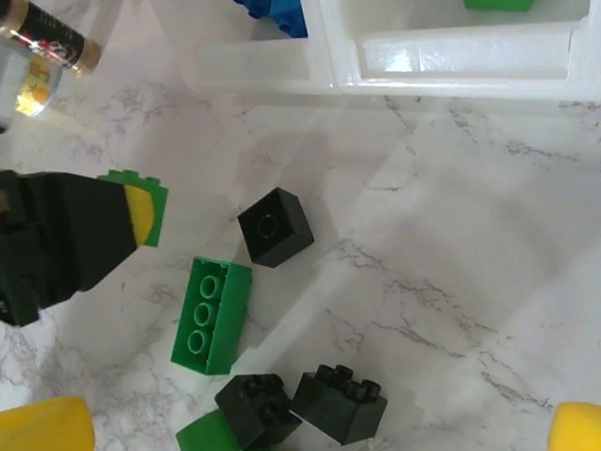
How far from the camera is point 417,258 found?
0.739 ft

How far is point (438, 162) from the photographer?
231 mm

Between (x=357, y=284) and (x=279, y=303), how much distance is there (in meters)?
0.051

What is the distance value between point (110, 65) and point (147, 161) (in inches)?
5.08

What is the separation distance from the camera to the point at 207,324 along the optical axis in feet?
0.873

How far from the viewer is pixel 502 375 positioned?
19.1cm

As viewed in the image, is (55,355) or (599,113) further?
(55,355)

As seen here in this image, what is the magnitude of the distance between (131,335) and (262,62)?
208mm

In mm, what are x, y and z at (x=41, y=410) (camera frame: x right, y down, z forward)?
(-47, 33, 84)

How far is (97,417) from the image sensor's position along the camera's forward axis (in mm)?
333

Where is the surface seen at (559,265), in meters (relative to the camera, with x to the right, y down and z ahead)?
(0.108, 0.017, 0.189)

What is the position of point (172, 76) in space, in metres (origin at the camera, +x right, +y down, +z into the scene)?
(-0.102, -0.118, 0.378)

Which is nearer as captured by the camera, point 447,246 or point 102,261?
point 447,246

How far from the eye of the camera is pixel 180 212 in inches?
13.12

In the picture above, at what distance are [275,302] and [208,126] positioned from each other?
14.4cm

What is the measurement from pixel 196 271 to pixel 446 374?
153mm

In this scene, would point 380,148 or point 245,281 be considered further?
point 245,281

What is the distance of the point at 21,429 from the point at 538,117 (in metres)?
0.219

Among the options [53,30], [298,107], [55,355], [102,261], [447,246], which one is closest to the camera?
[447,246]

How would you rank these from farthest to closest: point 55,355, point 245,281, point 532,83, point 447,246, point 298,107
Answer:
point 55,355
point 298,107
point 245,281
point 447,246
point 532,83

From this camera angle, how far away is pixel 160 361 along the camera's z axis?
310 millimetres

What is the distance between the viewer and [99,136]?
419 mm

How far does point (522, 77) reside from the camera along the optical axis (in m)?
0.183
